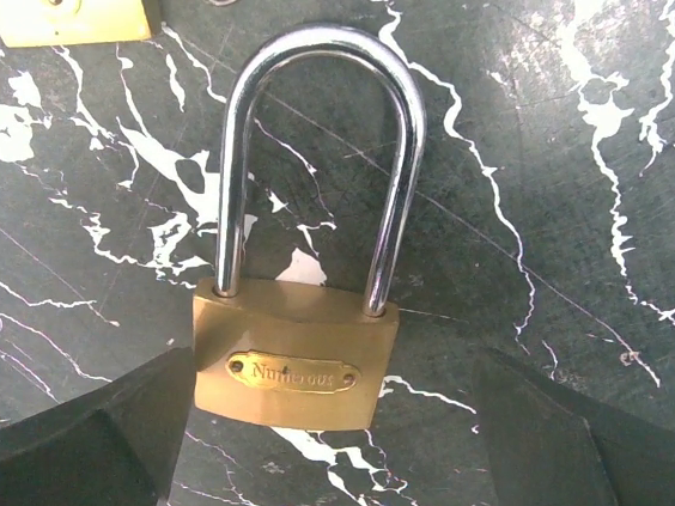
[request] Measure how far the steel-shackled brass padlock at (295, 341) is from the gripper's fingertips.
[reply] 10 mm
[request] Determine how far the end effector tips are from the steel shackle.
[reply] 82 mm
